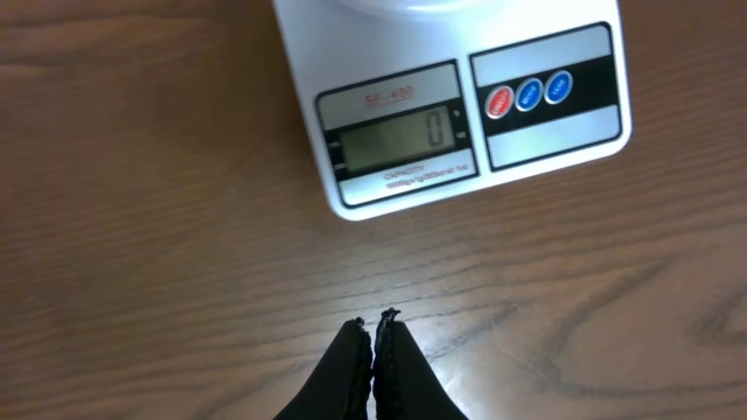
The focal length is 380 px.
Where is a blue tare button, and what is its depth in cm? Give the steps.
Pixel: (562, 81)
Edge pixels: (546, 100), (571, 74)
Size in pixels = sqrt((571 - 546)^2 + (100 - 74)^2) = 36 px
True size: about 1.7 cm
Depth = focal length * true size / size in pixels = 380 * 1.7 / 36 = 17.9 cm
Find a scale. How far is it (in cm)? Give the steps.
Pixel: (462, 92)
Edge pixels: (302, 111), (626, 77)
Size in pixels = sqrt((626 - 302)^2 + (111 - 77)^2) = 326 px
True size: about 15.3 cm
Depth = focal length * true size / size in pixels = 380 * 15.3 / 326 = 17.8 cm
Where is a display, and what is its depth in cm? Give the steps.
Pixel: (411, 135)
Edge pixels: (343, 153), (450, 126)
Size in pixels = sqrt((450 - 343)^2 + (153 - 126)^2) = 110 px
True size: about 5.2 cm
Depth = focal length * true size / size in pixels = 380 * 5.2 / 110 = 18.0 cm
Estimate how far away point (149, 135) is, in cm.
19.2
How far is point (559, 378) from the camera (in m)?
0.21
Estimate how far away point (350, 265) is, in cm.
19.9
